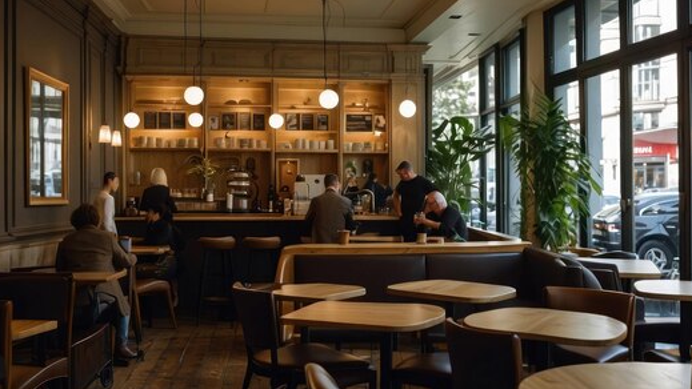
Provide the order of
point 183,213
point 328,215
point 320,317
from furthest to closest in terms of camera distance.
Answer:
point 183,213 → point 328,215 → point 320,317

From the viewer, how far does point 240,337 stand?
6.50 meters

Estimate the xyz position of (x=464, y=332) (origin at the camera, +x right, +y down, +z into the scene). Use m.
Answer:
(0.45, 0.52, 2.54)

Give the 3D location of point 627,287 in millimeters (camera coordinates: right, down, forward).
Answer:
(2157, 711, 5240)

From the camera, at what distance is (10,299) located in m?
3.51

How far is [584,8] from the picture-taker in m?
7.63

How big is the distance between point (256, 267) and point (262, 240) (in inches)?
29.1

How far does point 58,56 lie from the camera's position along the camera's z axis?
6510 millimetres

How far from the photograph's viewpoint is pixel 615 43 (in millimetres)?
7026

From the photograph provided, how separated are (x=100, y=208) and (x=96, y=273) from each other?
2.18m

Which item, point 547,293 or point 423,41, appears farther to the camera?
point 423,41

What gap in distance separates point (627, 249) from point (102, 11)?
21.2 ft

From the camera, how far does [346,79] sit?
9.70 metres

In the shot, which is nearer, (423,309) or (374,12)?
(423,309)

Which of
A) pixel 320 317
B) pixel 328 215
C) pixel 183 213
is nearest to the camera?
pixel 320 317

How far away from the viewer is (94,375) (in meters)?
4.10

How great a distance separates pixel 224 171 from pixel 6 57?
478cm

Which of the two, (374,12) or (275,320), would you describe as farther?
(374,12)

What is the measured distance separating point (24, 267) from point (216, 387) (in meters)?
1.98

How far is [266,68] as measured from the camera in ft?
31.2

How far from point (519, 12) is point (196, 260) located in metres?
5.14

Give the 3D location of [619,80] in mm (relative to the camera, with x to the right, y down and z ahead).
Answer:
(2804, -1172, 6987)

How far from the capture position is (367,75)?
9773 millimetres
